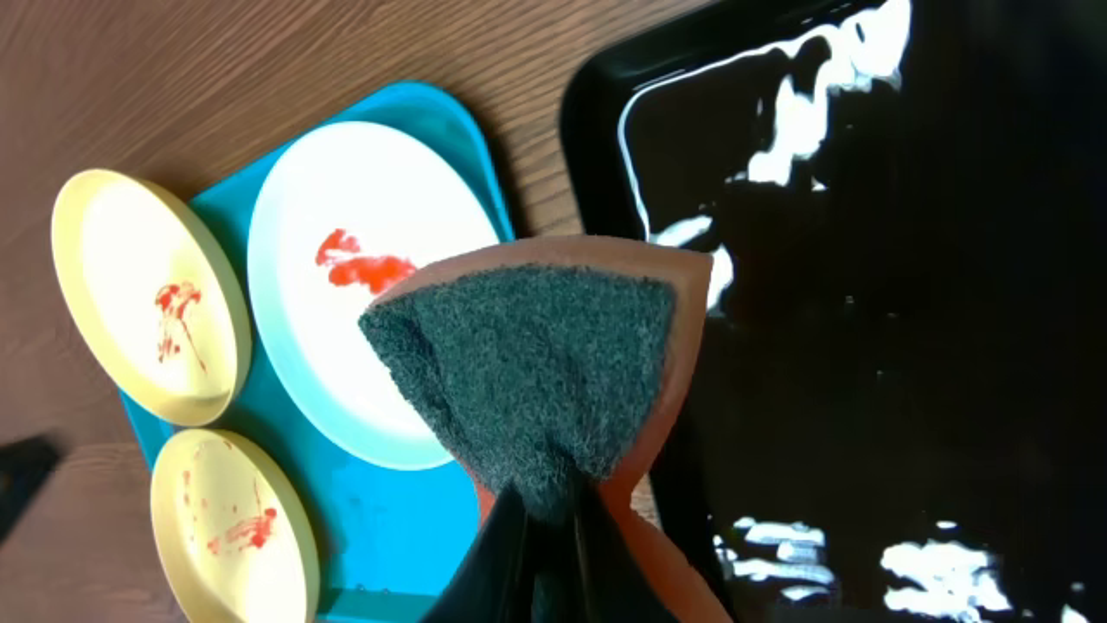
**Of the sponge and the pale yellow-green plate at pixel (151,291), which sits deeper in the scene? Format: JSON**
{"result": "pale yellow-green plate"}

**Work out how far the pale yellow-green plate at pixel (151,291) is from the sponge at pixel (521,346). Use centimeters. Roughly is fine. Format: JSON**
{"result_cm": 43}

**I'm about to grab the sponge. How wide is it, in centimeters? Roughly is fine. Format: JSON**
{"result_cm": 4}

